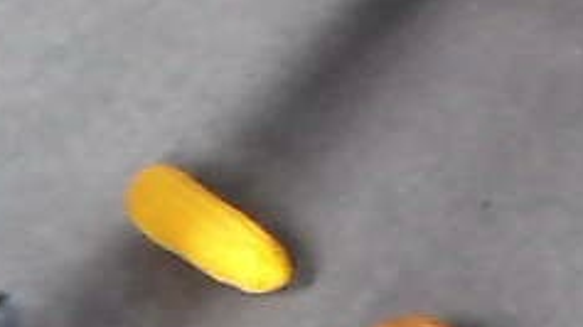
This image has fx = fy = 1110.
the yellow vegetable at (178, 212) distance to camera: 665 millimetres.
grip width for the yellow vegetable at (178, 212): 40 millimetres.
